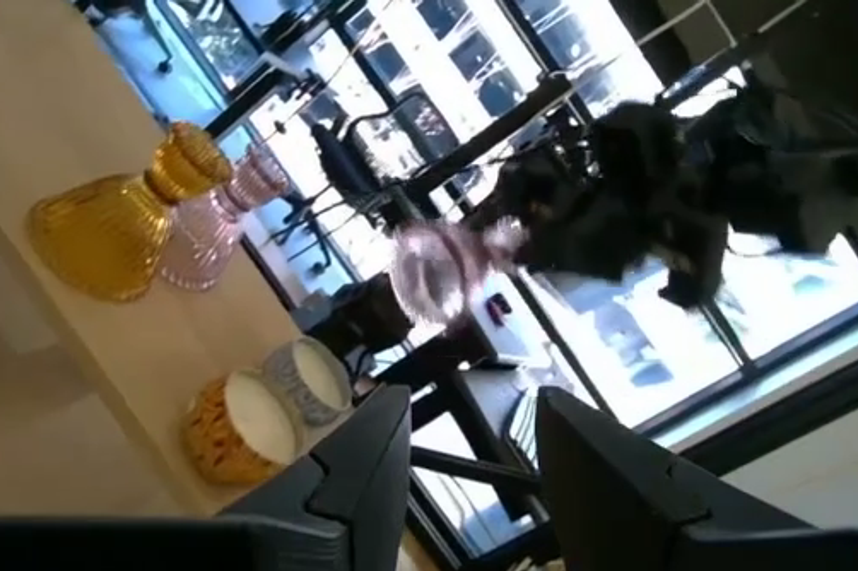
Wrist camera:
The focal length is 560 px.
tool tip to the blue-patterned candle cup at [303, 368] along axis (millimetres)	228
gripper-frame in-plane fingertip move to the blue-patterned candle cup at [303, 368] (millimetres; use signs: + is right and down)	(-87, 101)
